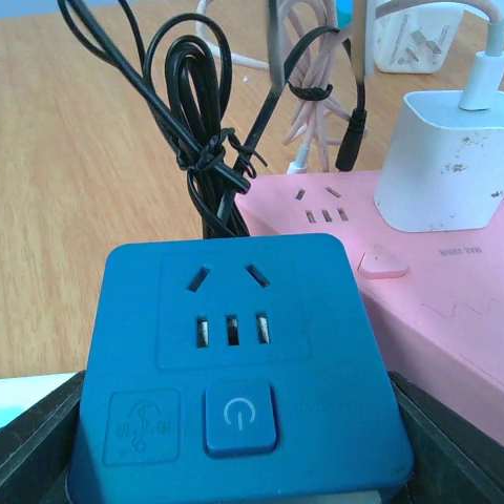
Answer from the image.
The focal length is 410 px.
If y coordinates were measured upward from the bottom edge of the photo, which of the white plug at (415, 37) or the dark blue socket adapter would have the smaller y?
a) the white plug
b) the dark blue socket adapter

b

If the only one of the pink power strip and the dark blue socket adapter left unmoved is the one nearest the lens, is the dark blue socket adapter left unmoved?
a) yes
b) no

a

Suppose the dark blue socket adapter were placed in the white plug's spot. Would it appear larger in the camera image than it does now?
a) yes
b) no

b

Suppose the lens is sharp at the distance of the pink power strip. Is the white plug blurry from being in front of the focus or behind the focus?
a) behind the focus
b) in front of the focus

a

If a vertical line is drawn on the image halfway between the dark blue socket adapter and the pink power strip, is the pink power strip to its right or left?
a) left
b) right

b

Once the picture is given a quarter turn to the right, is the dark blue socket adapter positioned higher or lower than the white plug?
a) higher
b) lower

a

